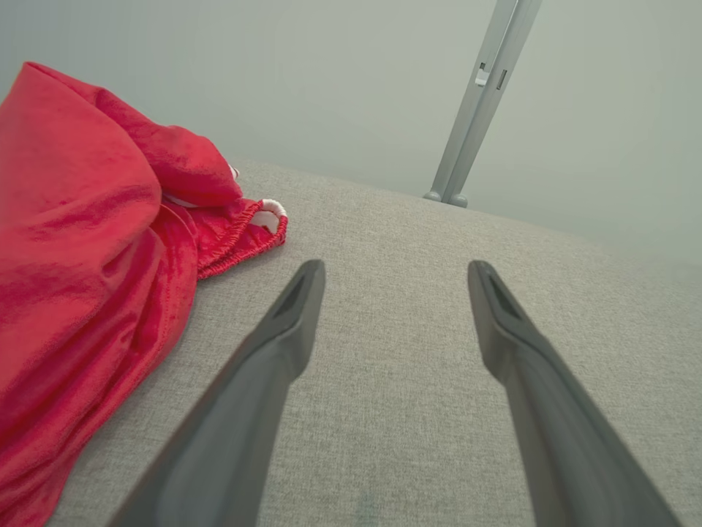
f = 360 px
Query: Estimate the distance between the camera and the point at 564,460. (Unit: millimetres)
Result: 55
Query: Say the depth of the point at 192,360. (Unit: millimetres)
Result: 206
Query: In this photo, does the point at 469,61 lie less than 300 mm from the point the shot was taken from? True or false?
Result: false
